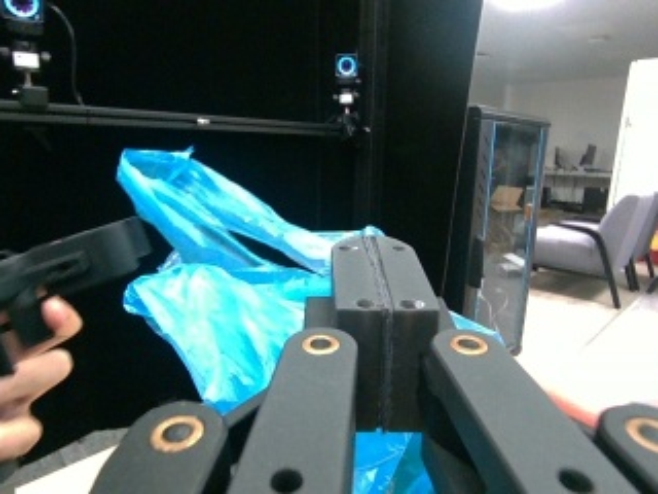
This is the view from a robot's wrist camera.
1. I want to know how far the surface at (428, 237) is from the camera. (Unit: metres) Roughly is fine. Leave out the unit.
1.5
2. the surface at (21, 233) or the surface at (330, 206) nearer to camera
surface at (21, 233)
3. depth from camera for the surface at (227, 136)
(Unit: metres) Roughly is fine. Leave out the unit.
1.3
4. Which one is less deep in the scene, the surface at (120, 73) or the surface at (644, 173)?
surface at (120, 73)
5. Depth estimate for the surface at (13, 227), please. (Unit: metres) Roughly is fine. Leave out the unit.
1.0
